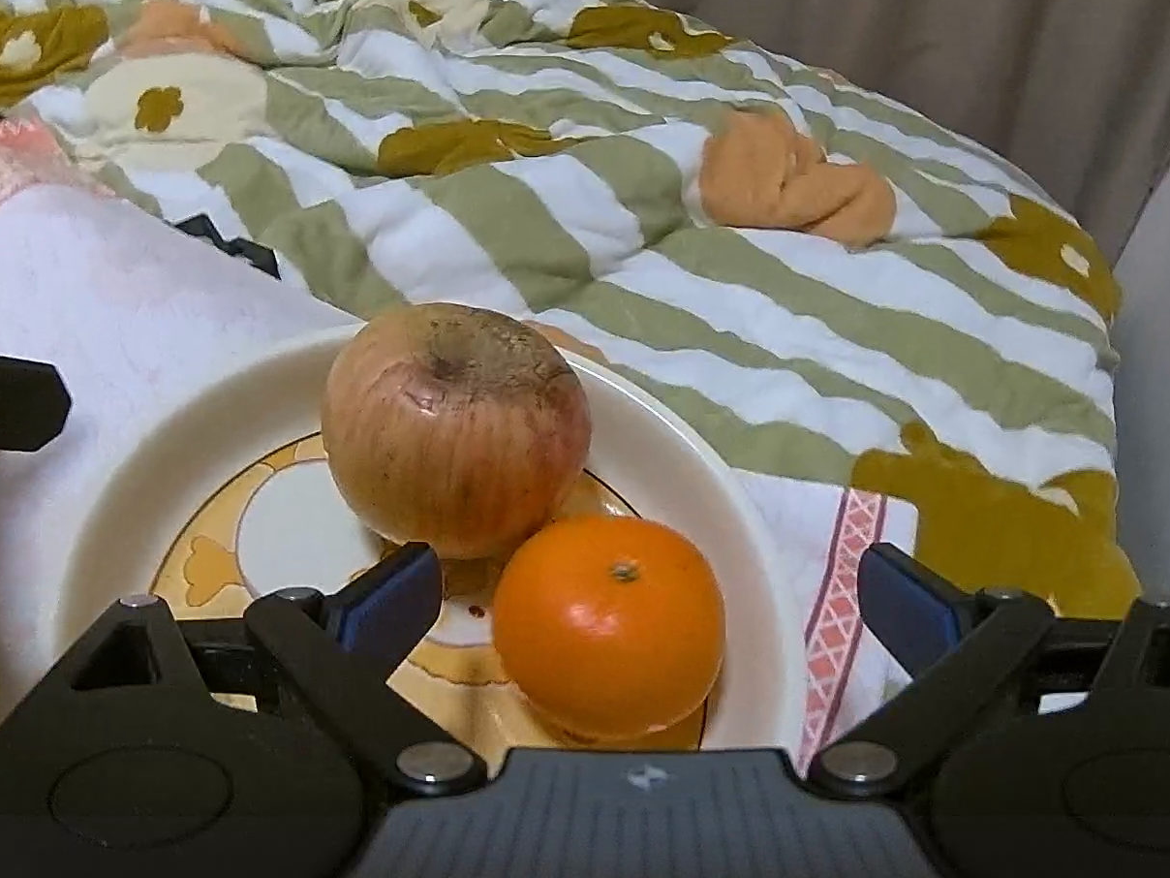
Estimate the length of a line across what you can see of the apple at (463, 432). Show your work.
Actual size ≈ 7.1 cm
Edges: (326, 381), (579, 476)
Apparent size = √((579 - 326)² + (476 - 381)²) = 270 px
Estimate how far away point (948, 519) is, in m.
0.379
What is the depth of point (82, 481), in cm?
19.4
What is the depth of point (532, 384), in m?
0.179
